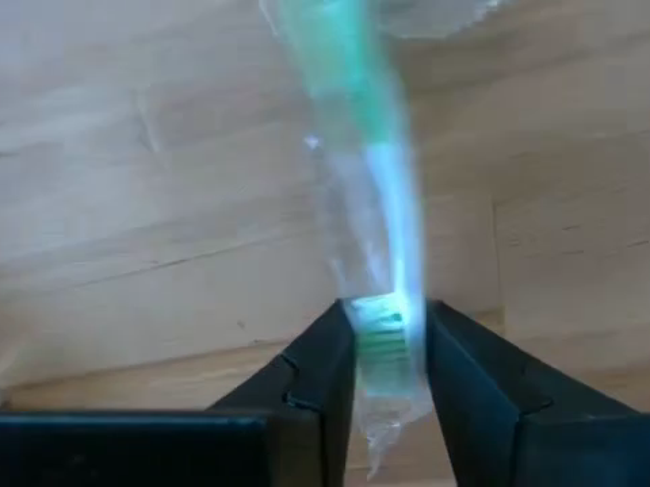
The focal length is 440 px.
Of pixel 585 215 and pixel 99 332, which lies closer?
pixel 585 215

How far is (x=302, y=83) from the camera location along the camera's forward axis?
0.213ft

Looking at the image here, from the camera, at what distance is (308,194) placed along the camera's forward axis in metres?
0.074

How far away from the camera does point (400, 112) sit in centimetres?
6.6

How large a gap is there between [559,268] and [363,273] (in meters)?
0.037

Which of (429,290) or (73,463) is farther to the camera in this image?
(429,290)

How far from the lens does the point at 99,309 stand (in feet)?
0.344

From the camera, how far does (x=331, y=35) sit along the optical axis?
0.062m

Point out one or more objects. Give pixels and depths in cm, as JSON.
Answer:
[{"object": "wrapped green-and-white toothbrush", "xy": [366, 176], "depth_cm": 7.4}]

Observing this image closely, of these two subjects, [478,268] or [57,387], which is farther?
[57,387]

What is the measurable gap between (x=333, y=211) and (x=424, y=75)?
26mm

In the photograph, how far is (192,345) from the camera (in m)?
0.107

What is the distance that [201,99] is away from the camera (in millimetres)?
72

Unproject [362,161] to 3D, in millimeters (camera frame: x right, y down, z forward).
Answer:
(6, -13, 72)

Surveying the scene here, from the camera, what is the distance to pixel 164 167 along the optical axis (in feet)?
0.266

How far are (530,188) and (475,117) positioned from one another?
0.052 feet

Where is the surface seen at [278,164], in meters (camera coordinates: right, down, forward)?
(-0.007, -0.013, 0.071)

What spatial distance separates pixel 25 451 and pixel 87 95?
0.060 meters
